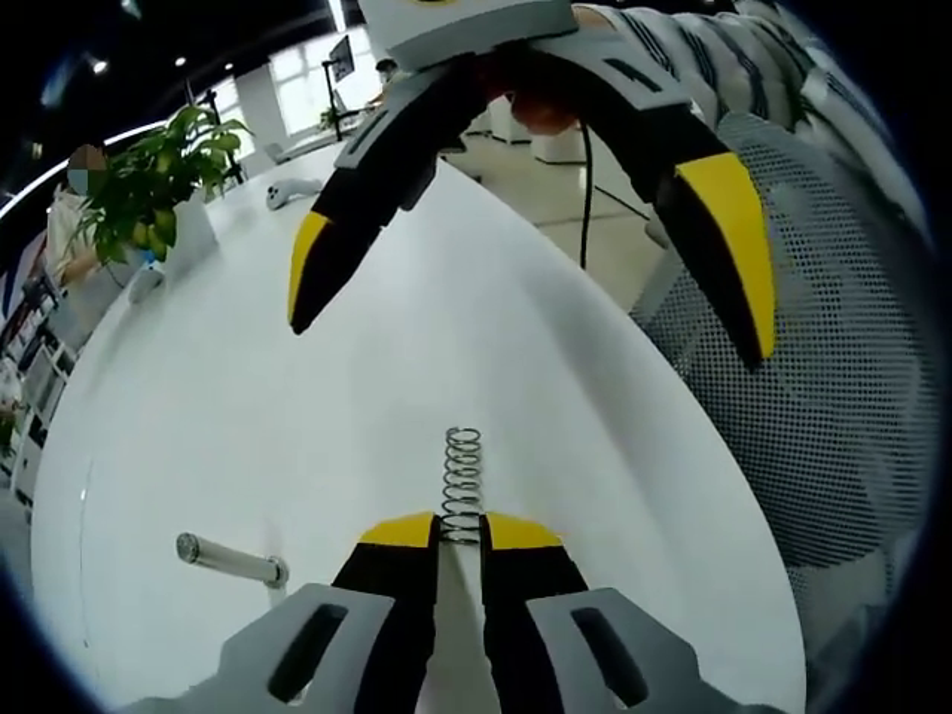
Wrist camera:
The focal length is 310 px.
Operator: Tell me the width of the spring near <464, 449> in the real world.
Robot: 0.016 metres
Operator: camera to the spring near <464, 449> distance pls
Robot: 0.142 metres
